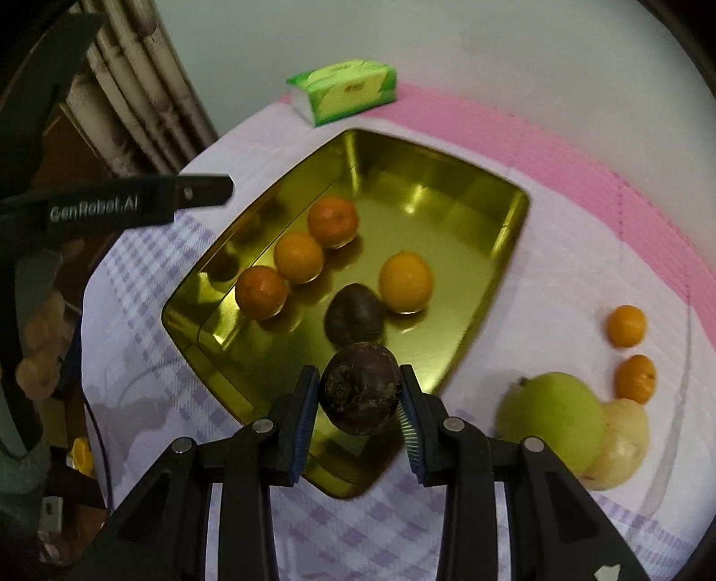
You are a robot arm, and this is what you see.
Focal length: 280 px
Operator: Looking at this photo, which side of the green pear @ [555, 408] holds the dark round fruit @ [359, 392], right or left?
Robot: left
Operator: Coming at the green pear @ [555, 408] from the same side as the dark round fruit @ [359, 392]: is that the right or left in the camera image?
Robot: left
